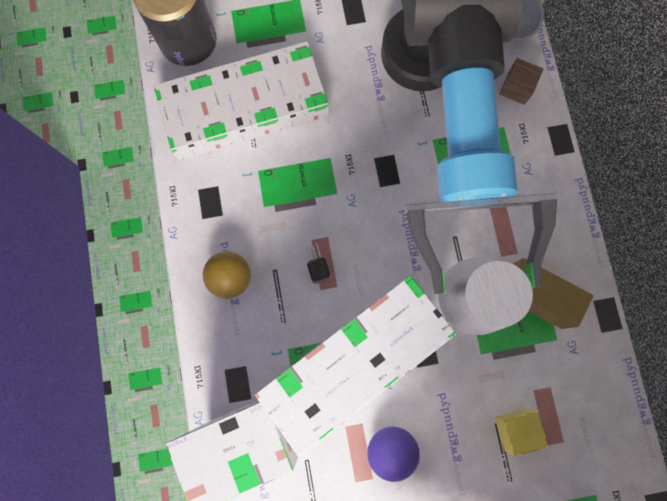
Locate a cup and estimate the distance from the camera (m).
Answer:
[484,296], 0.420 m

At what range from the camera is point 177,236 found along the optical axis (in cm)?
70.6

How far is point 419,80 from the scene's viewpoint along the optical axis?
2.319ft

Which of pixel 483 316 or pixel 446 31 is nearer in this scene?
pixel 483 316

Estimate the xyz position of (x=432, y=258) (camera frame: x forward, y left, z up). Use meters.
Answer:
(0.461, -0.078, -0.006)

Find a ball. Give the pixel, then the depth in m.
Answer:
(226, 275), 0.643 m

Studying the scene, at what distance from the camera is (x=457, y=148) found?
0.465m

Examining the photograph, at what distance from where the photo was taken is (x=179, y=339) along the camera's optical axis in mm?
684

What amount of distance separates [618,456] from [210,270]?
502 millimetres

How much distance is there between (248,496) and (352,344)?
0.951 ft

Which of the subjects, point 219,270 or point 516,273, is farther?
point 219,270

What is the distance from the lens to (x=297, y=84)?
701 mm

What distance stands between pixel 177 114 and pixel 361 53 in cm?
24.4

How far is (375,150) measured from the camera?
724 millimetres

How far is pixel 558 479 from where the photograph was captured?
654mm

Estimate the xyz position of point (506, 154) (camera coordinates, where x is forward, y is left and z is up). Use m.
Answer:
(0.453, -0.134, 0.074)

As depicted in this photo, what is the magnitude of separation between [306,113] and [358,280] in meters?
0.210

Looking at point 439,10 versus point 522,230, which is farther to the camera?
point 522,230

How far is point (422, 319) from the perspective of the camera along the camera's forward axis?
0.475 meters
